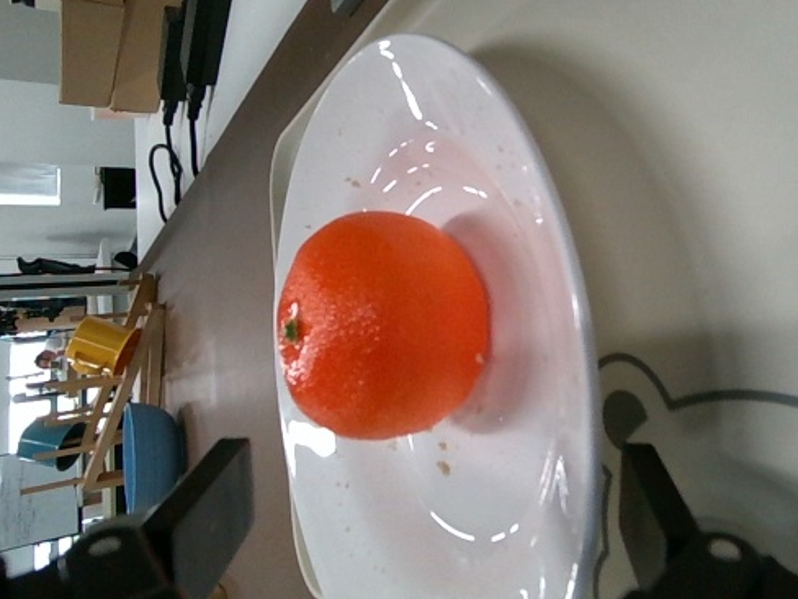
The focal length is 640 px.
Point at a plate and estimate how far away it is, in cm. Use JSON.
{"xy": [569, 323], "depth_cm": 14.0}
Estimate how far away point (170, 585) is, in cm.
9.1
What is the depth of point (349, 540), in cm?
26.3
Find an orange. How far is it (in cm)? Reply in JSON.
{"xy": [385, 323], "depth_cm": 18.0}
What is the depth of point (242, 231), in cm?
51.9
